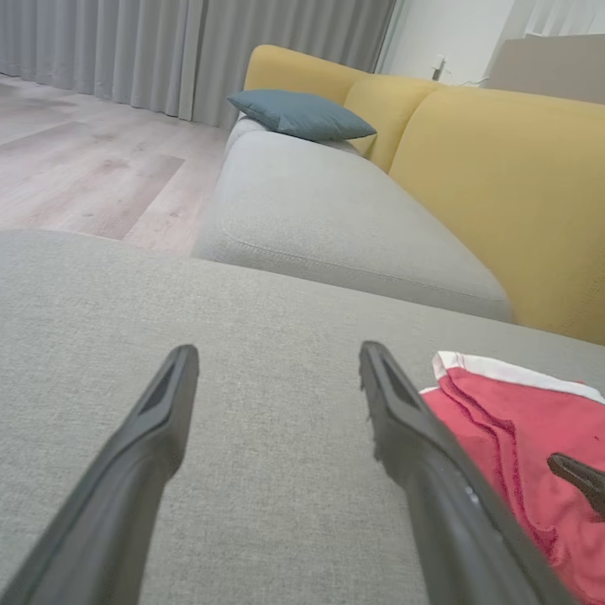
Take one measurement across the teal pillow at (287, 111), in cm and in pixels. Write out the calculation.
True size ≈ 66.5 cm
Opposite edges: (228, 98), (376, 132)
Apparent size = √((376 − 228)² + (132 − 98)²) = 152 px
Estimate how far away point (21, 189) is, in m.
1.417
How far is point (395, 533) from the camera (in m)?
0.221
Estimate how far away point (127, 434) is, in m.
0.077
